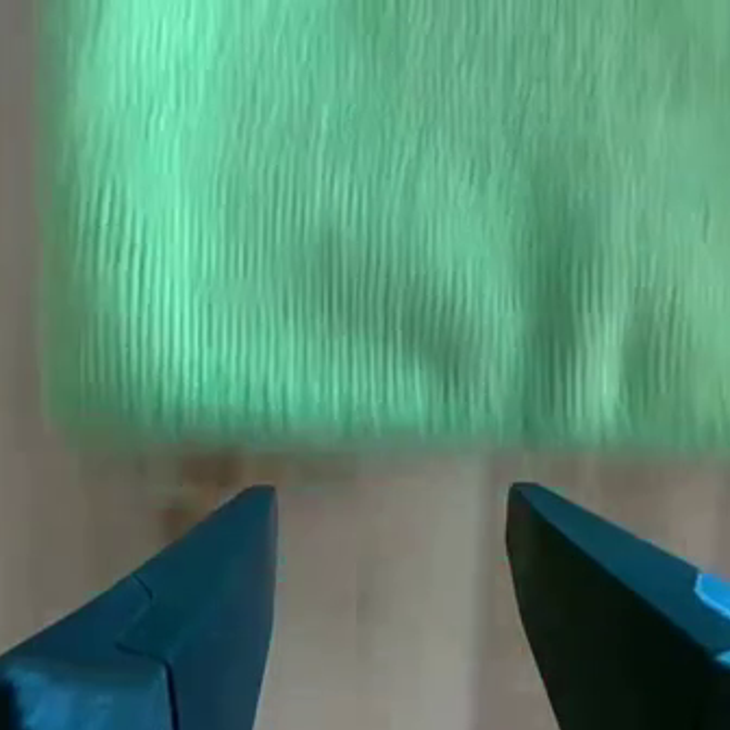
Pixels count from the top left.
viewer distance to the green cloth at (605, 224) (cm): 12.3
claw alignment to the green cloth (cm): right: 3.7, then up: 4.0
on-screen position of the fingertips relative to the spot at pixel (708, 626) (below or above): above
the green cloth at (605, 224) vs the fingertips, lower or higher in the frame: higher
